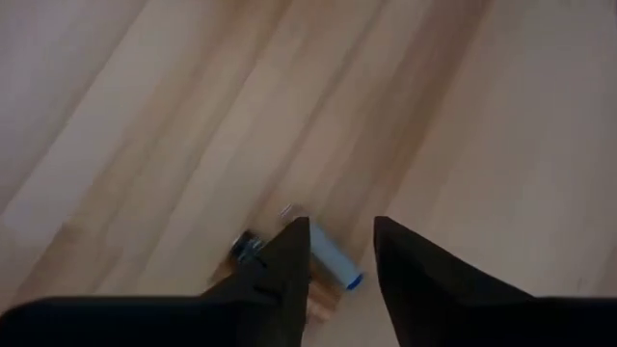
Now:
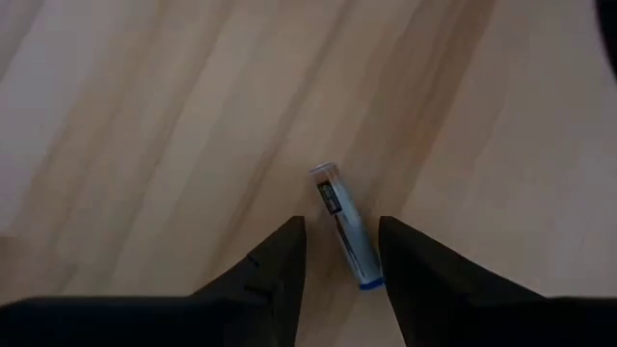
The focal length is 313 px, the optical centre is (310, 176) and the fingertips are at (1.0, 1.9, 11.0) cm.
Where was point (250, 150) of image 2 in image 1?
[261, 178]
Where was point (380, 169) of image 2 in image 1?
[359, 198]
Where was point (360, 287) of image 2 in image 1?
[346, 287]
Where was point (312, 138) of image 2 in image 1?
[308, 172]
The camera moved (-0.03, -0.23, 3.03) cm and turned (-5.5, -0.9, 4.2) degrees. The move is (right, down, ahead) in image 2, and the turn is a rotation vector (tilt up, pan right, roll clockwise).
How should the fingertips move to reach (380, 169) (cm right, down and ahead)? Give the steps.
In image 1: (359, 198)
Lens distortion: small
With the camera's turn undone = (359, 198) rotated by (5.5, 0.9, -4.2) degrees = (364, 164)
Shift in x = 364 - 380 = -16 px
Pixels from centre = 364 - 310 = 54 px
Depth = (focal length * move right - pixels from centre * move ahead) / shift = (313 * (-0.03) - 54 * 3.03) / (-16) = (-9.39 - 163.62) / (-16) = -173.01 / (-16) = 10.8 cm
Right of the camera = (x - centre x) * depth / focal length = (380 - 310) * 10.8 / 313 = 2.4 cm
Down from the camera = (y - centre y) * depth / focal length = (169 - 176) * 10.8 / 313 = -0.2 cm
Offset = (right, down, depth) - fingertips = (2.4, -0.2, 10.8) - (1.0, 1.9, 11.0) = (1.4, -2.1, -0.2) cm
Would the fingertips close on that exact spot? no
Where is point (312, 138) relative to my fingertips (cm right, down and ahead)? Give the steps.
In image 1: (308, 172)
Lens distortion: small
With the camera's turn undone = (308, 172) rotated by (5.5, 0.9, -4.2) degrees = (312, 142)
Shift in y = 142 - 138 = 4 px, too small to triangulate
Depth by eye: about 10.3 cm
Right of the camera = (x - centre x) * depth / focal length = (312 - 310) * 10.3 / 313 = 0.1 cm
Down from the camera = (y - centre y) * depth / focal length = (138 - 176) * 10.3 / 313 = -1.3 cm
Offset = (right, down, depth) - fingertips = (0.1, -1.3, 10.3) - (1.0, 1.9, 11.0) = (-0.9, -3.2, -0.7) cm
Would the fingertips close on that exact spot? no
